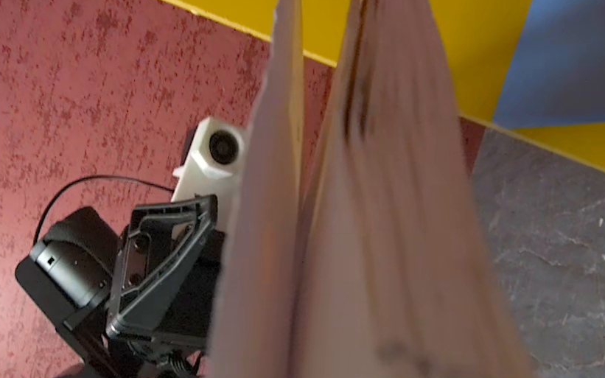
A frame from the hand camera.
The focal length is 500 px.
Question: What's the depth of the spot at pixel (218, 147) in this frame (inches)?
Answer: Roughly 13.3 in

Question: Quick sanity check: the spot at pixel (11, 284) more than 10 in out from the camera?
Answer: Yes

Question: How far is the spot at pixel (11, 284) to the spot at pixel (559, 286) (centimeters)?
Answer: Roughly 61.1 cm

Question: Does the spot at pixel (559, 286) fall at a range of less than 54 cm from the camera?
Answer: Yes

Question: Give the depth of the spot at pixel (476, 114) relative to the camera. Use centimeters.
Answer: Roughly 31.8 cm

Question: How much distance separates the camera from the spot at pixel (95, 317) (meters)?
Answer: Roughly 0.349 m

